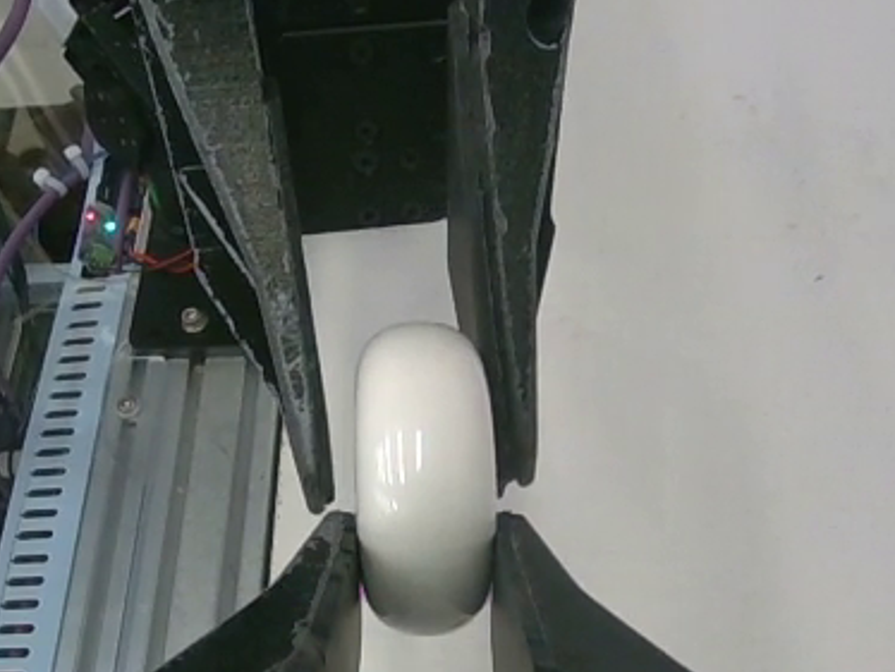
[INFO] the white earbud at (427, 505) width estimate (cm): 1.9
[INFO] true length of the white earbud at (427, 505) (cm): 4.7
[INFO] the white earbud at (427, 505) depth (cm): 12.7
